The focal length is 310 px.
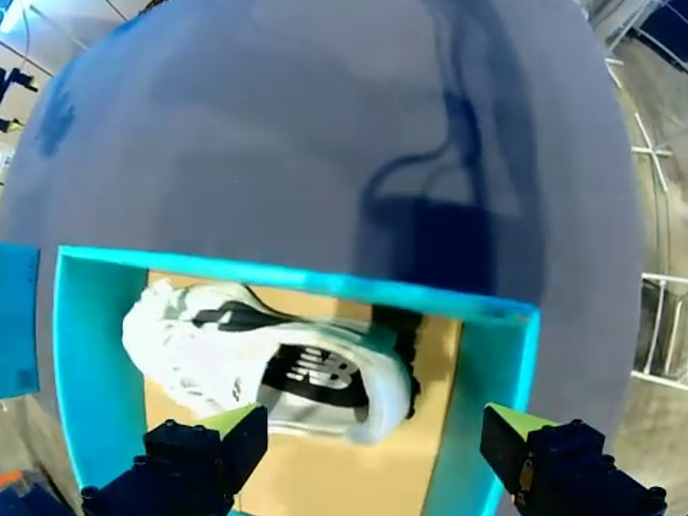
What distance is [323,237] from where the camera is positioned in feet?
0.973

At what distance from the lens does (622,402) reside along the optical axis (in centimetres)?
21.8

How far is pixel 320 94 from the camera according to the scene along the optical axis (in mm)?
325

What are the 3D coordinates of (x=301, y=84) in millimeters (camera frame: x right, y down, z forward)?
(-57, -214, 331)

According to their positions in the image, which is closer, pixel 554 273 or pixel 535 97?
pixel 554 273

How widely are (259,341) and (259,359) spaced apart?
0.044 feet

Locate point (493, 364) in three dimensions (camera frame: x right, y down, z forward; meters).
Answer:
(0.094, 0.066, 0.167)

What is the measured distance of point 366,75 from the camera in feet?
1.052

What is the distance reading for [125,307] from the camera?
28.0 centimetres

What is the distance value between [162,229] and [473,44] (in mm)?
464

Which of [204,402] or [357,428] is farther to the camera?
[204,402]

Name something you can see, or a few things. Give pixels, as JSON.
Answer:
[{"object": "white shoe", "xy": [278, 359]}]

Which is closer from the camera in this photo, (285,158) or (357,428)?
(357,428)

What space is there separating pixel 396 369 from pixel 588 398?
0.251m

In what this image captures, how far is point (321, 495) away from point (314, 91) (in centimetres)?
45.3

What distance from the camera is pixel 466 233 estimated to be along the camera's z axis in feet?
0.910

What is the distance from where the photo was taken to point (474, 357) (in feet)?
0.688

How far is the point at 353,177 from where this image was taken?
11.88 inches
